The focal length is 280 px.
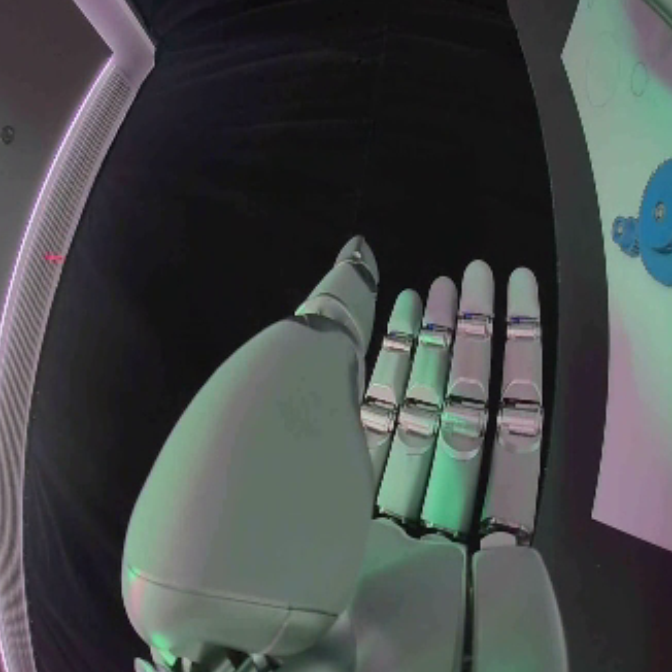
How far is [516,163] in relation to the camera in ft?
1.820

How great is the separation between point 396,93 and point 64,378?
52.37 inches

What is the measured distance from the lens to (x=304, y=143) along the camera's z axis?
66.5 centimetres

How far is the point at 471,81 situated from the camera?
1.922 feet

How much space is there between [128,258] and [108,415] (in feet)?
1.323

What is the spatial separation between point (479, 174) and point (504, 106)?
238 mm

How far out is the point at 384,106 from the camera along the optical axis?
632 mm

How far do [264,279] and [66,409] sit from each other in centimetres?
87.8

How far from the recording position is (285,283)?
0.612 metres

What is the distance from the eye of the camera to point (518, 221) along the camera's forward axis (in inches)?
21.04

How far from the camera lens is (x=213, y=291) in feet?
2.132

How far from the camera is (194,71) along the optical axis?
0.845 meters

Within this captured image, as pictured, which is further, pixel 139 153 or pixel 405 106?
pixel 139 153

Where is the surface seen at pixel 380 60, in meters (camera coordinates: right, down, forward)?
(0.135, -0.630, 0.663)

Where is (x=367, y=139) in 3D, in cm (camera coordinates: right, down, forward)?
(8.1, -38.3, 62.6)

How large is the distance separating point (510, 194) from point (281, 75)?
708mm

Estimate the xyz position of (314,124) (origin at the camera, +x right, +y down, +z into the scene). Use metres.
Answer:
(-0.052, -0.448, 0.670)

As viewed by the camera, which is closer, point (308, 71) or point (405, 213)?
point (405, 213)

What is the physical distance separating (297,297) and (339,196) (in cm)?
20.9

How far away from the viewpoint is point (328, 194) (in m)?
0.624
